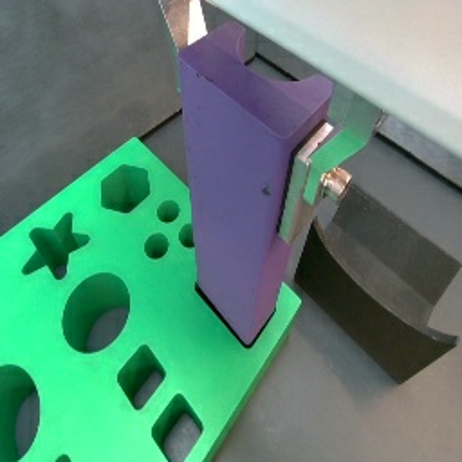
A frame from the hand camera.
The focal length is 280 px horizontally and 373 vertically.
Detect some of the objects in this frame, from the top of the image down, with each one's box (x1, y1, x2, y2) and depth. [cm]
1. green shape sorting board: [0, 139, 300, 462]; 27.2 cm
2. black curved block: [296, 186, 460, 383]; 29.9 cm

